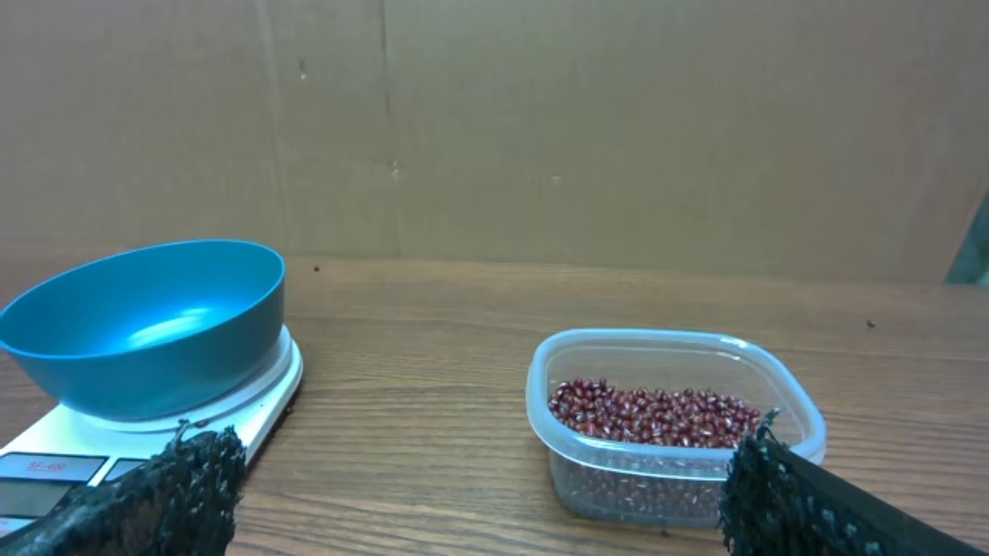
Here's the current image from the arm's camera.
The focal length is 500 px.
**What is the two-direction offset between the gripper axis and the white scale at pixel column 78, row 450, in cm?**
left: 26.0 centimetres; down: 15.8 centimetres

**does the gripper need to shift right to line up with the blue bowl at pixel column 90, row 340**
nope

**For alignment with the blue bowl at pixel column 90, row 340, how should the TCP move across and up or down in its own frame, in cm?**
left: 29.5 centimetres; down: 12.4 centimetres

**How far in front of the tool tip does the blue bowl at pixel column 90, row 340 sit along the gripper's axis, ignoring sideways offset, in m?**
about 0.238 metres

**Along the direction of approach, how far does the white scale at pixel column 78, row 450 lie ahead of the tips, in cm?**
about 16.5 centimetres

